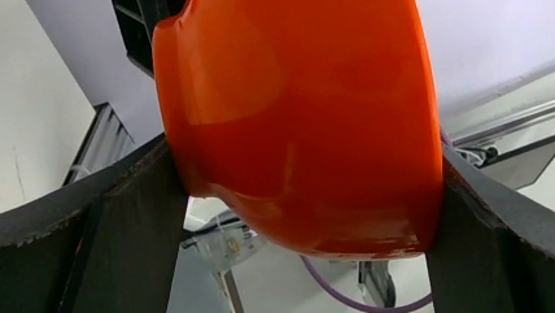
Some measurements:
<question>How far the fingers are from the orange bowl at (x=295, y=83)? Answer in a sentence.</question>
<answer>The gap from the gripper tips to the orange bowl at (x=295, y=83) is around 47 millimetres.</answer>
